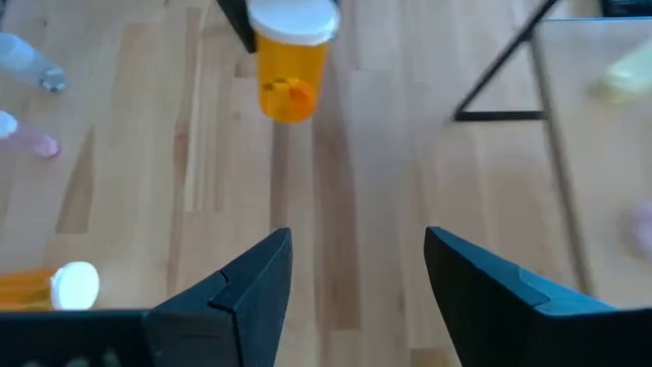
Looking down the gripper's axis, the fingertips are behind the pink bottle at (18, 134) by 19.8 centimetres.
Depth-wise, along the approach, the white cap at (295, 21) lies in front of the fingers by 8.3 centimetres.
The left-right offset of the pink bottle at (18, 134) with respect to the end effector is 29.8 centimetres left.
Measured sideways from the fingers, the position of the white cap at (295, 21) is 2.9 centimetres left.
